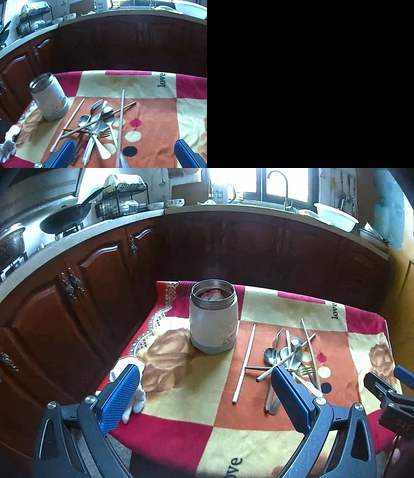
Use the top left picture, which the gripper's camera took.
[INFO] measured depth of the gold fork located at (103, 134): 28 centimeters.
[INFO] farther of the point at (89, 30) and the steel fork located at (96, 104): The point at (89, 30).
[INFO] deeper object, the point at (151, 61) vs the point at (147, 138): The point at (151, 61).
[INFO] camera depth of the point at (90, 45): 111 centimeters.
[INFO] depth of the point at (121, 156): 22 centimeters.
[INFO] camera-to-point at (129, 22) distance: 86 centimeters.
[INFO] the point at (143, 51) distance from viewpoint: 97 centimeters.
